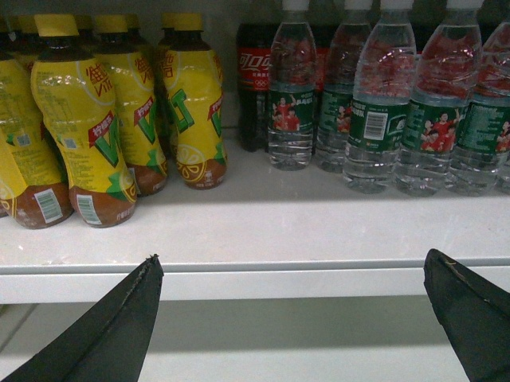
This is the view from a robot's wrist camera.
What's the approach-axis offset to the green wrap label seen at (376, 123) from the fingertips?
About 28 cm
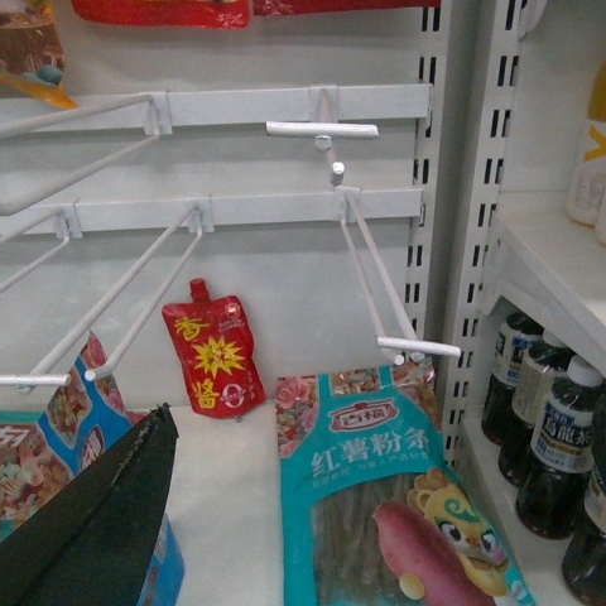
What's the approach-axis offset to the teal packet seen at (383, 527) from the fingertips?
About 21 cm
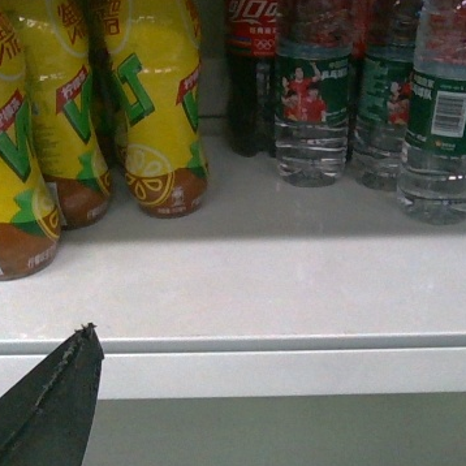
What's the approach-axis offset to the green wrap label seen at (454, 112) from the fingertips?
About 28 cm
